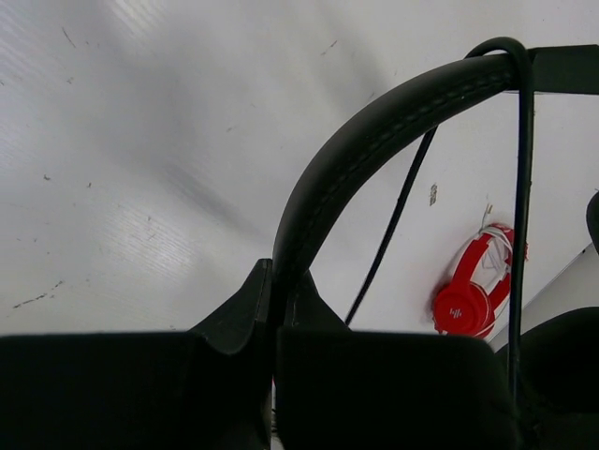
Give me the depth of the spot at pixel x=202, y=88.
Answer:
0.26 m
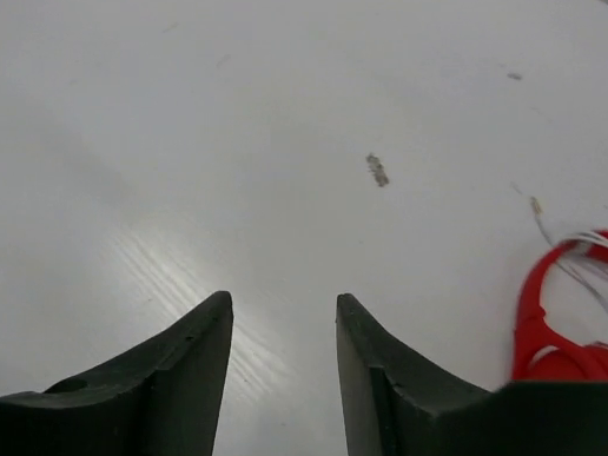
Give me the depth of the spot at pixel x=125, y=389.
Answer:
0.07 m
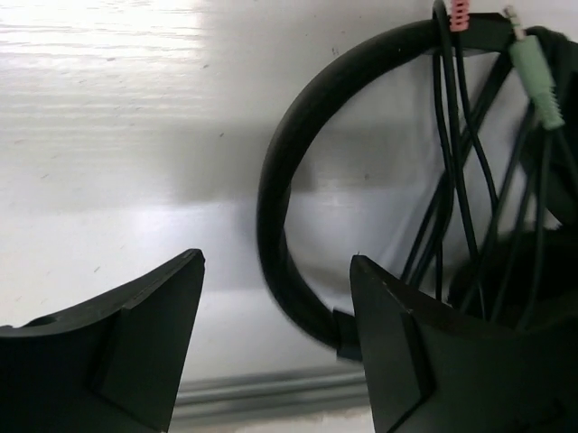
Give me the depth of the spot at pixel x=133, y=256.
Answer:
0.18 m
